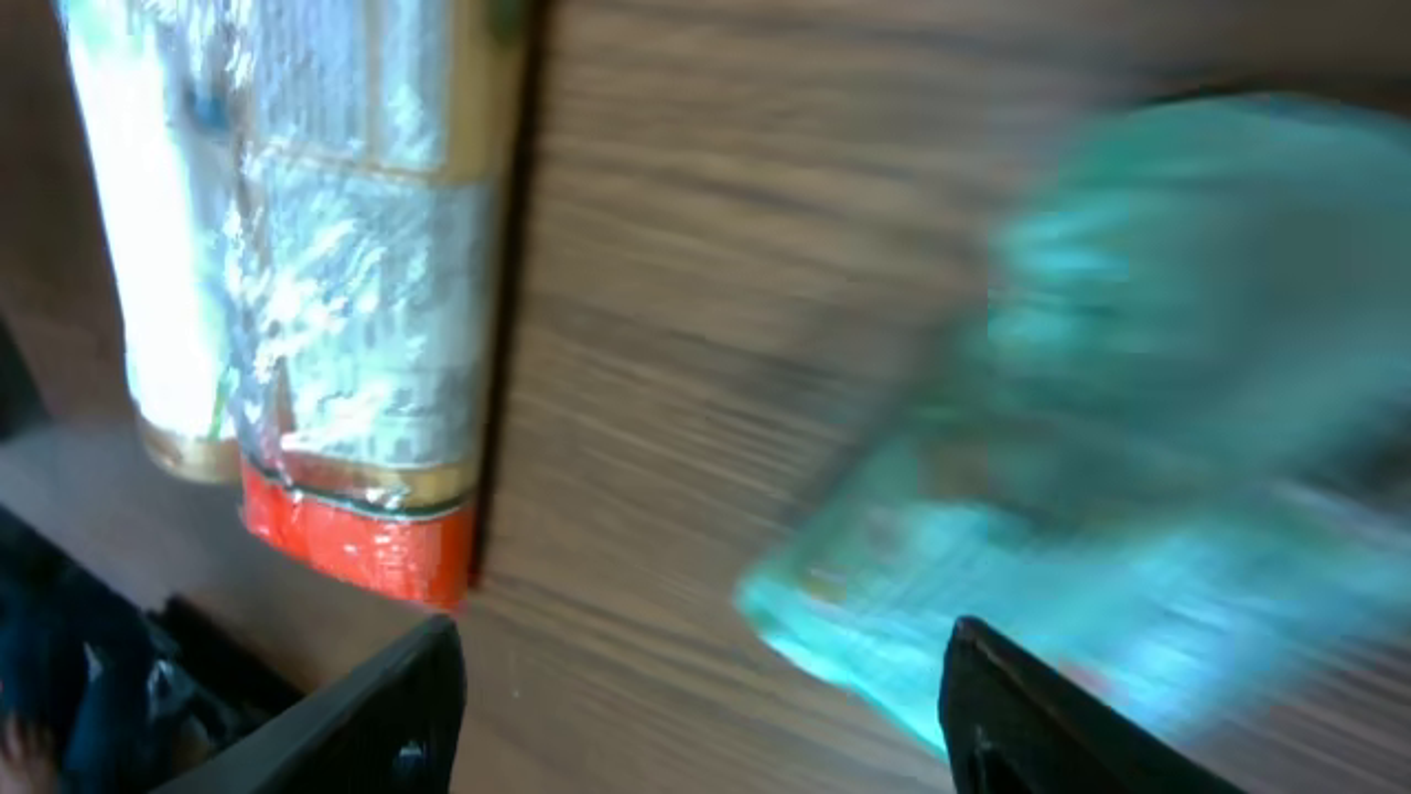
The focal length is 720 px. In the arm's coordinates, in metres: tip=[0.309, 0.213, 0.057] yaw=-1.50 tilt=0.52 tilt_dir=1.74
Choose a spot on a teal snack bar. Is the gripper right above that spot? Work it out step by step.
Teal snack bar: at (1103, 510)
Spot straight below the gripper: (864, 433)
Offset right in the image ~ 0.045 m
Offset up in the image ~ -0.002 m
Image right, in the arm's axes = (cos(yaw), sin(yaw)) = (cos(-1.50), sin(-1.50)) = (0.071, -0.997)
Image up, in the arm's axes = (-sin(yaw), cos(yaw)) = (0.997, 0.071)
Move = offset right * image right + offset up * image up = 0.045 * (0.071, -0.997) + (-0.002) * (0.997, 0.071) = (0.001, -0.045) m
Goal = tip + move = (0.309, 0.213) + (0.001, -0.045) = (0.310, 0.168) m
Distance to move = sqrt(0.001**2 + (-0.045)**2) = 0.045 m
Lined up (within 0.02 m)? 0.045 >= 0.02, so no
